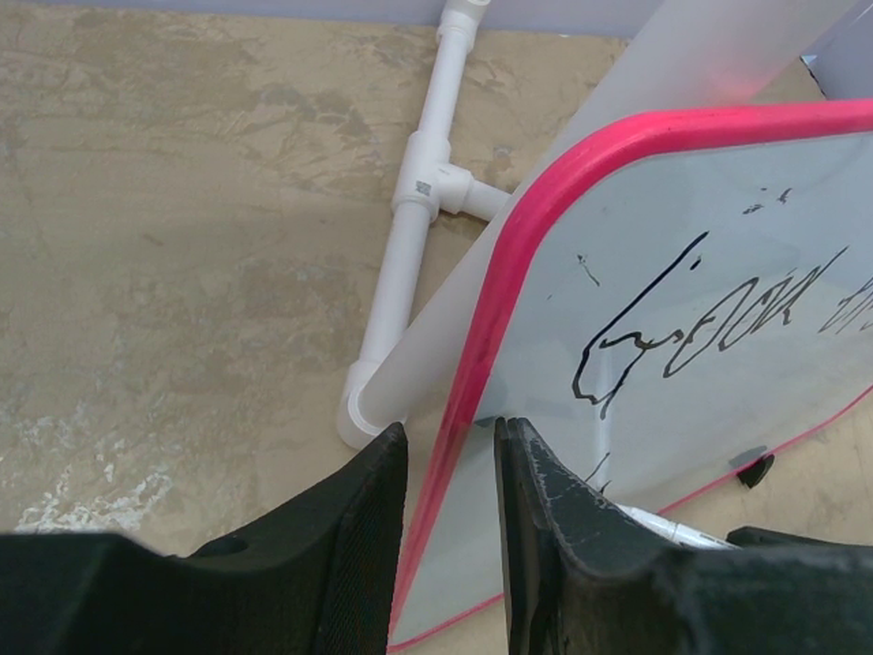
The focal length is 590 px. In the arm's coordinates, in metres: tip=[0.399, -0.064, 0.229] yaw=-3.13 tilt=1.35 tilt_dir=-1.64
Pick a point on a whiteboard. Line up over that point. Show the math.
Whiteboard: pixel (745, 249)
Where the gripper would land: (460, 428)
Error right in the image ≈ 0.056 m
Error up in the image ≈ 0.038 m
Image right, in the arm's axes = (cos(yaw), sin(yaw)) = (cos(-3.13), sin(-3.13)) = (-1.000, -0.012)
Image up, in the arm's axes = (-sin(yaw), cos(yaw)) = (0.012, -1.000)
Move = error right · image right + error up · image up = 0.056 · (-1.000, -0.012) + 0.038 · (0.012, -1.000) = (-0.056, -0.039) m
New position = tip + move = (0.399, -0.064) + (-0.056, -0.039) = (0.343, -0.103) m
Length of the move = √((-0.056)² + (-0.039)²) = 0.068 m
Lined up before moving (within 0.02 m)? 0.068 ≥ 0.02, so no
